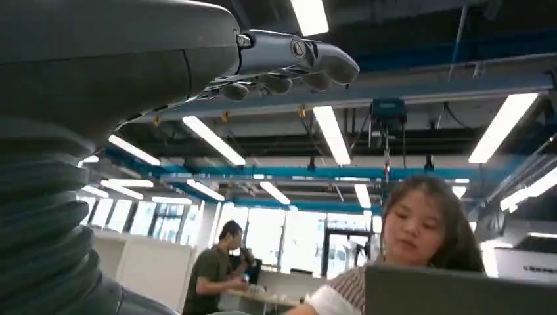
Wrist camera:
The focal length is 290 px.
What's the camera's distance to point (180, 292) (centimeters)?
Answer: 67.5 centimeters.
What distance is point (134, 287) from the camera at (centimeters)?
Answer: 57.4 centimeters.
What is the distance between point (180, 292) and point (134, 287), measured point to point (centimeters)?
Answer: 12.9 centimeters.
